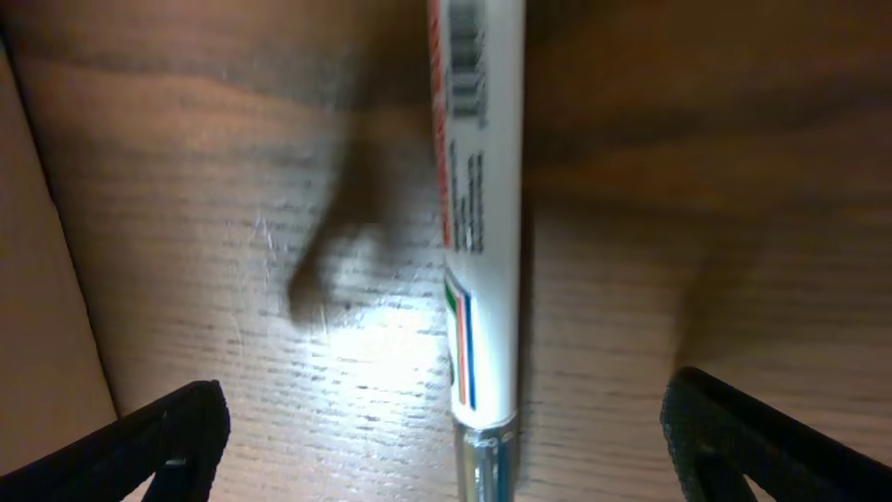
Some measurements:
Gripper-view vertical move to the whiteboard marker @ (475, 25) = up
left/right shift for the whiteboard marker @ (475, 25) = 0.5 centimetres right
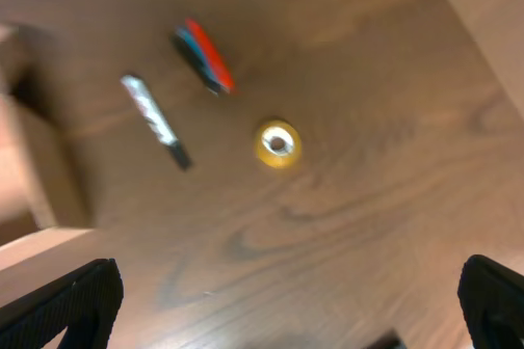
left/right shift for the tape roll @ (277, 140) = 0.9 centimetres left
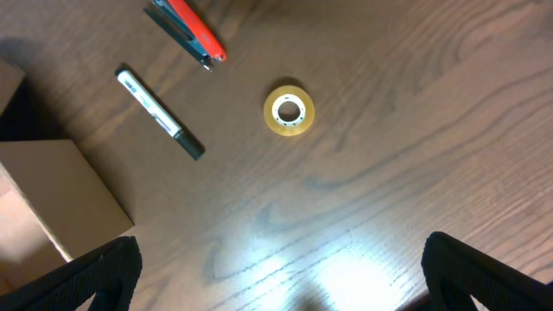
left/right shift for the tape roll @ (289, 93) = 1.5 centimetres right
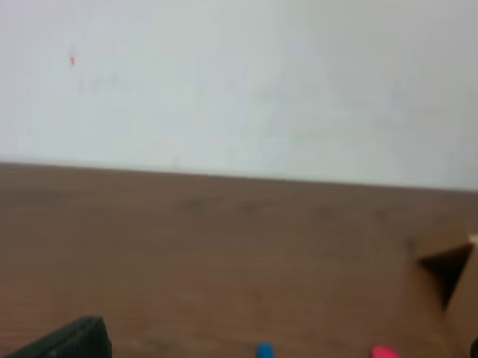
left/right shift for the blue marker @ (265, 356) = 2.0 centimetres left
